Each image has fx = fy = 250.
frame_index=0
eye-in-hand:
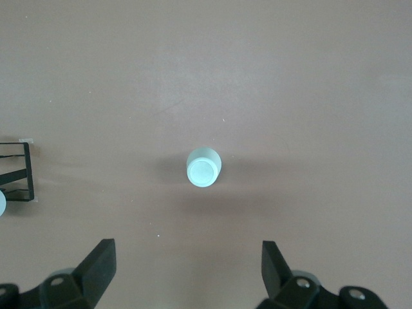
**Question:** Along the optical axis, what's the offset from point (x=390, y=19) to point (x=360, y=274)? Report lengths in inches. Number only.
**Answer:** 3.4

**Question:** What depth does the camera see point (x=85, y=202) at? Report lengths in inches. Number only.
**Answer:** 22.1

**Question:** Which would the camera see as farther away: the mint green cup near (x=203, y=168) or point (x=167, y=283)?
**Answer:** point (x=167, y=283)

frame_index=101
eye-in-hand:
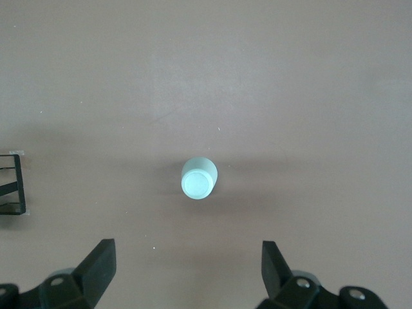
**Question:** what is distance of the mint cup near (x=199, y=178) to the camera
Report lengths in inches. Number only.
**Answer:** 17.3

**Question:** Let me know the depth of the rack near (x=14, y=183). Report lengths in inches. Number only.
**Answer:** 20.5

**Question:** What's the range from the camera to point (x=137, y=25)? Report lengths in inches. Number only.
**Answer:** 19.0

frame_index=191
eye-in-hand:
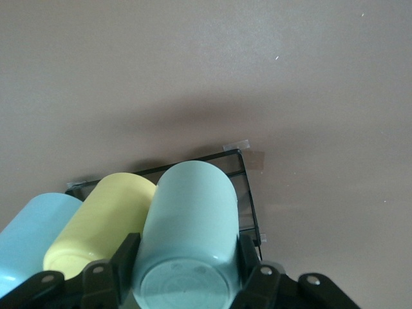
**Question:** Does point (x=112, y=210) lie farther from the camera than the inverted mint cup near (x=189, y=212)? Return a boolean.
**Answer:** True

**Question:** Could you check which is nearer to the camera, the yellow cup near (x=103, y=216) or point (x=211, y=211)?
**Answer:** point (x=211, y=211)

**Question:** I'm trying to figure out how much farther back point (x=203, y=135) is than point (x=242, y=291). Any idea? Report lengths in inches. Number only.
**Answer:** 7.9

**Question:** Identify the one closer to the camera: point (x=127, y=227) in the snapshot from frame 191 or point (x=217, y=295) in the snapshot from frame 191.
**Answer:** point (x=217, y=295) in the snapshot from frame 191

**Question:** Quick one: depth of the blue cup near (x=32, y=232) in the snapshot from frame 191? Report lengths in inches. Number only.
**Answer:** 7.3

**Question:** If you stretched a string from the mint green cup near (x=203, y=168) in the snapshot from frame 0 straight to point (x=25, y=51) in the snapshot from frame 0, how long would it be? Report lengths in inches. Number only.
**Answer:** 17.6

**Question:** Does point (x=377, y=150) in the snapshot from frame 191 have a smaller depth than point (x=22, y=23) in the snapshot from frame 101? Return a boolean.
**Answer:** True

